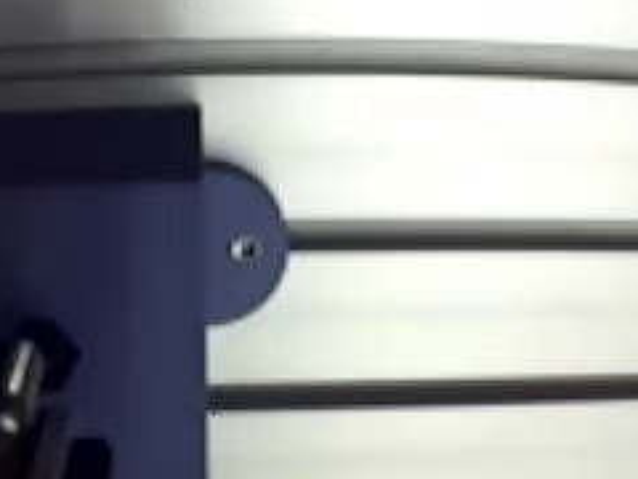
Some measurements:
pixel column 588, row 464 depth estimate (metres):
0.32
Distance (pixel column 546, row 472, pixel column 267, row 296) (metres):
0.11
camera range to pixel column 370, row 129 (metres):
0.27
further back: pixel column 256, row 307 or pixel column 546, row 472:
pixel column 546, row 472
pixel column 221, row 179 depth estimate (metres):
0.26
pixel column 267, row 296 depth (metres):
0.27
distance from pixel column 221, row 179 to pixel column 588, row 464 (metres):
0.15
